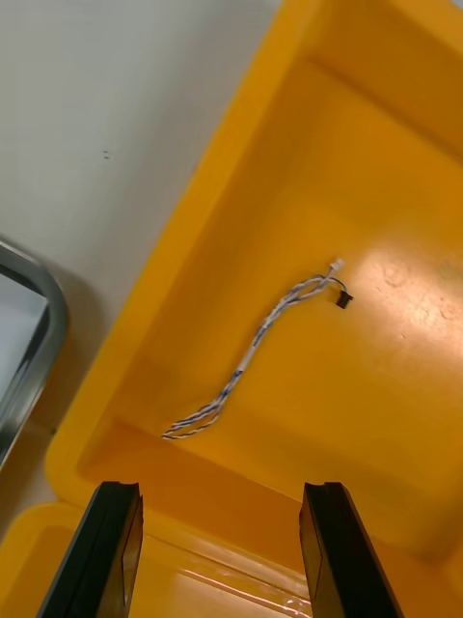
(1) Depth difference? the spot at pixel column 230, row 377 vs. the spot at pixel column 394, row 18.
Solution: 8.1 cm
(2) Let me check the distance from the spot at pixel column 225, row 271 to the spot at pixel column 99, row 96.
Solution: 13.0 cm
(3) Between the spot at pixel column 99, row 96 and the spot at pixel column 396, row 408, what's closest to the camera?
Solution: The spot at pixel column 99, row 96
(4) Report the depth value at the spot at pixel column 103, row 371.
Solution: 19.1 cm
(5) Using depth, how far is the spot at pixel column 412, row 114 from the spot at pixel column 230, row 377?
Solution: 20.8 cm
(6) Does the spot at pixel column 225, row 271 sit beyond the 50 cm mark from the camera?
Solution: No
